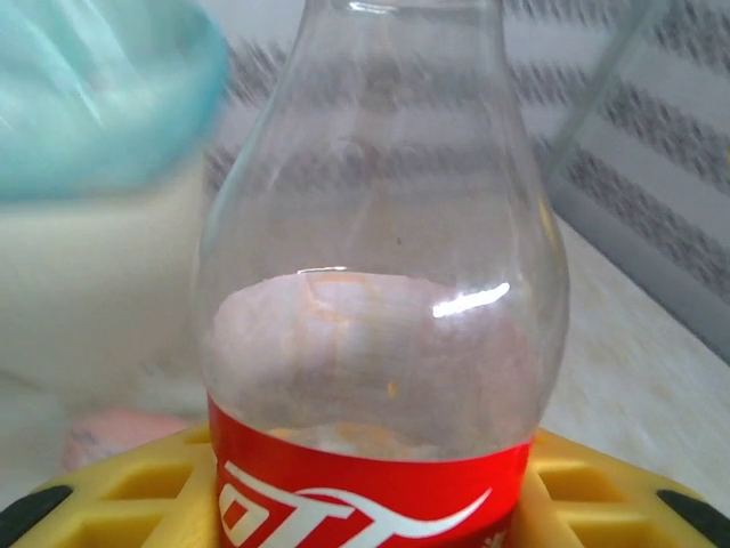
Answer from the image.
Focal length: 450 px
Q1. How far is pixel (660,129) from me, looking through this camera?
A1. 74.6 cm

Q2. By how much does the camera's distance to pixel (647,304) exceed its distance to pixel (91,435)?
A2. 39.1 cm

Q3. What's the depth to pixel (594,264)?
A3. 77.8 cm

